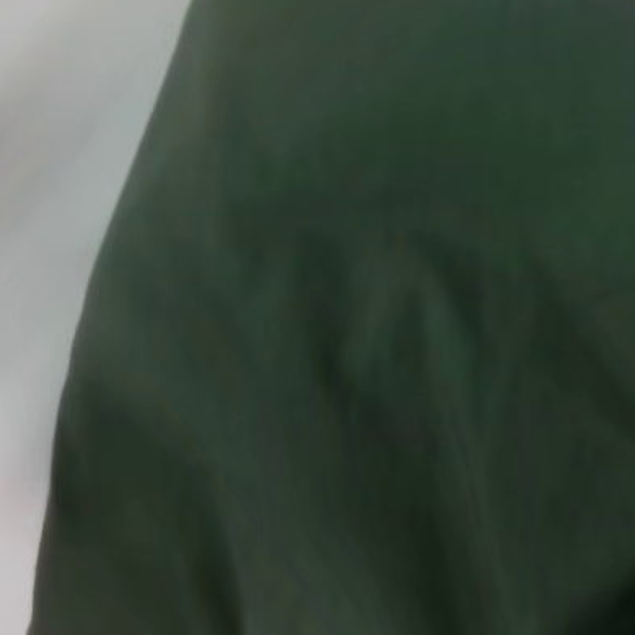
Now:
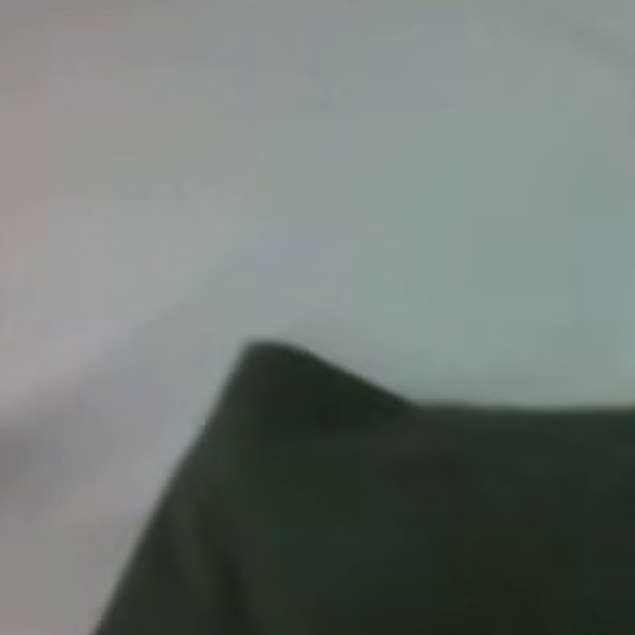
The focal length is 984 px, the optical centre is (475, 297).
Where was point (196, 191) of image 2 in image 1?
out of view
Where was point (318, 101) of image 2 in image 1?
out of view
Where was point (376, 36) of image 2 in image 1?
out of view
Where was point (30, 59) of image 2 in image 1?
out of view
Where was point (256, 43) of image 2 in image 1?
out of view
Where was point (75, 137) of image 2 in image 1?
out of view
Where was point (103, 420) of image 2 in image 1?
[109, 94]
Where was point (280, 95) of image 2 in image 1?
out of view
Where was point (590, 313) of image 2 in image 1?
out of view
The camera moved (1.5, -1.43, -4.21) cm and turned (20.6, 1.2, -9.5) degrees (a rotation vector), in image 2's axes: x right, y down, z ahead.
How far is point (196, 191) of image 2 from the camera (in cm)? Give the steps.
In image 1: out of view, so can't triangulate
Depth by eye ~ 46.5 cm
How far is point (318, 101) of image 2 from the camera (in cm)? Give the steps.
In image 1: out of view, so can't triangulate
Depth by eye ~ 49.1 cm
